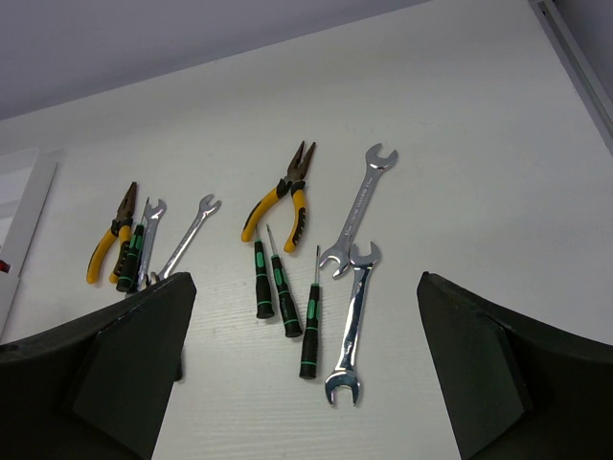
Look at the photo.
Prompt: Work out how far the spot at pixel (466,42) is from the camera's viewpoint. No need to be exact. Write numbers in words.
Response: five hundred nineteen millimetres

Prompt: Please tell me the depth of the spot at pixel (133,229) as seen from the camera. No need to be exact. Write numbers in words.
Response: five hundred twenty-six millimetres

Prompt: Find the distance between the spot at pixel (184,22) and the spot at pixel (507,419). No need to be exact. Write numbers in words.
Response: seven hundred six millimetres

Prompt: Straight-line distance, the spot at pixel (133,229) to the spot at pixel (466,42)? No need to be exact. Write numbers in words.
Response: five hundred thirty-two millimetres

Prompt: Checking: how far is the spot at pixel (225,92) from my camera right now? No need to be exact. Write numbers in words.
Response: six hundred ten millimetres

Prompt: Find the depth of the spot at pixel (284,95). No need to be exact. Write numbers in words.
Response: five hundred sixty-nine millimetres

Prompt: Is the spot at pixel (184,22) more in the foreground than the spot at pixel (592,107)?
Response: no

